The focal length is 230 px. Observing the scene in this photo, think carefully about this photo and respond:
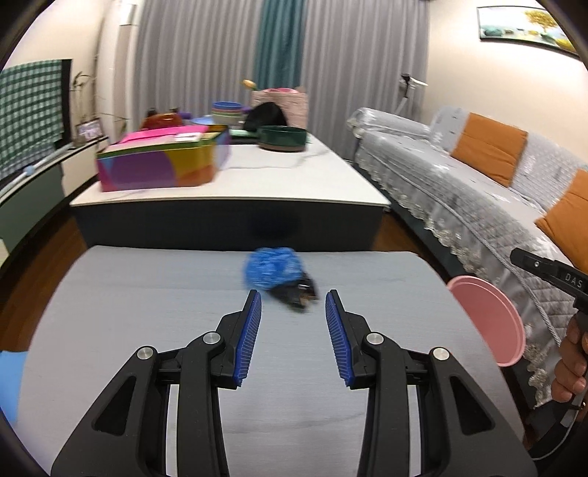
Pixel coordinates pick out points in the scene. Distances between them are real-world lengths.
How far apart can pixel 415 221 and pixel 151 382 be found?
44.59 inches

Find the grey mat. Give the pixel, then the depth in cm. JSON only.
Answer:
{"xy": [146, 293], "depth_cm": 26.4}

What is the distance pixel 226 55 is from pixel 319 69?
85.3cm

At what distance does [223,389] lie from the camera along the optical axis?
0.603ft

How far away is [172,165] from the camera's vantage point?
0.305 m

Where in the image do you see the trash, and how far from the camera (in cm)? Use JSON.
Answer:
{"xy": [279, 279], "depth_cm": 28.2}

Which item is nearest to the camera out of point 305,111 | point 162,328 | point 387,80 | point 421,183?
point 162,328

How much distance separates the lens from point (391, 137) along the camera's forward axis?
130.3cm

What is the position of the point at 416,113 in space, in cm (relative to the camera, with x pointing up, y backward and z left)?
(133.1, -185.7, -129.0)

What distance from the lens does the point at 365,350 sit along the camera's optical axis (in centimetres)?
7.2

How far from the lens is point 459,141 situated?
3.671ft

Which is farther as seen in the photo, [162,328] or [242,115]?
[242,115]

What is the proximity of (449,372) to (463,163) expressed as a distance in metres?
1.574

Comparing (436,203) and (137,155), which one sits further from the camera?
(436,203)

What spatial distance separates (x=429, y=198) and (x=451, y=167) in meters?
0.202

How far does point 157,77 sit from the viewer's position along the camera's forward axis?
55.11 inches

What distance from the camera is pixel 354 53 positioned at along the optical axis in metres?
1.538

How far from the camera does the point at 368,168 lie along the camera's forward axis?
1440 millimetres

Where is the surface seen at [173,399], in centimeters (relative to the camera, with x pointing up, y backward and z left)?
(-16.8, -16.8, 12.7)
